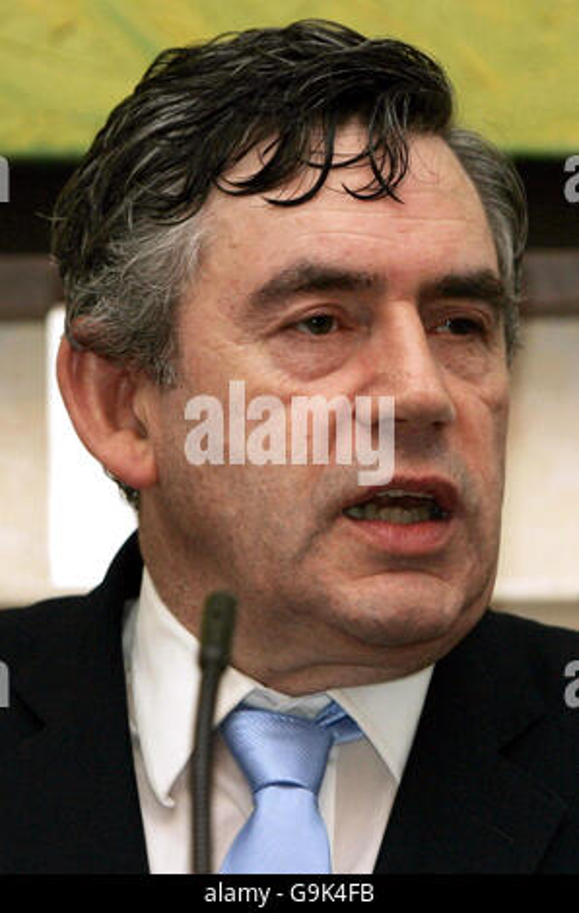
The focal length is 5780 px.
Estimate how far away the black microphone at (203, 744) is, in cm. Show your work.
Edge pixels: (221, 592), (192, 872)
True size across the line of sight ≈ 8.8 cm
Apparent size = √((221 − 192)² + (872 − 592)²) = 281 px
Depth = focal length × true size / apparent size = 5780 × 8.8 / 281 = 181.0 cm
